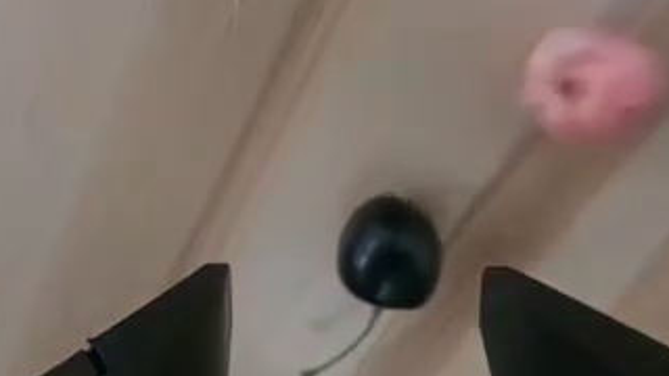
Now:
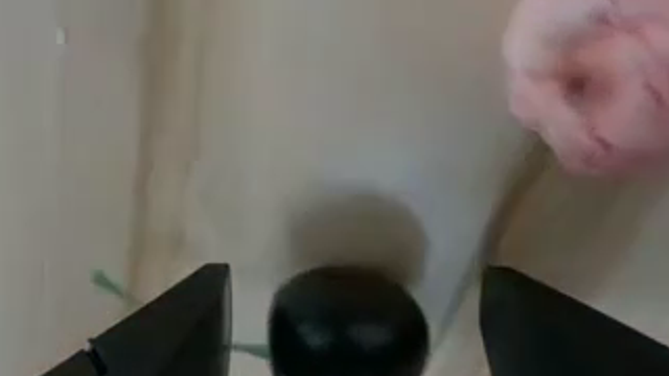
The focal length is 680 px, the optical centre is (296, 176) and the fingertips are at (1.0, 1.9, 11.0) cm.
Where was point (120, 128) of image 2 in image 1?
[250, 80]
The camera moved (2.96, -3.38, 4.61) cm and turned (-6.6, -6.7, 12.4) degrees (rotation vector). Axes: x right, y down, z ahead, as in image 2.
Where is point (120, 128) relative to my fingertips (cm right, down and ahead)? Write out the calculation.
Same point in image 1: (250, 80)
Lens distortion: small
Corrected for the turn = (250, 80) rotated by (6.6, 6.7, -12.4) degrees = (300, 3)
Disparity in x = 300 - 120 = 180 px
Pixels from centre = 300 - 296 = 4 px
Depth = (focal length * move right - pixels from centre * move ahead) / disparity = (680 * 2.96 - 4 * 4.61) / 180 = (2012.8 - 18.44) / 180 = 1994.36 / 180 = 11.1 cm
Right of the camera = (x - centre x) * depth / focal length = (120 - 296) * 11.1 / 680 = -2.9 cm
Down from the camera = (y - centre y) * depth / focal length = (128 - 176) * 11.1 / 680 = -0.8 cm
Offset = (right, down, depth) - fingertips = (-2.9, -0.8, 11.1) - (1.0, 1.9, 11.0) = (-3.9, -2.7, 0.1) cm
Between the fingers? no
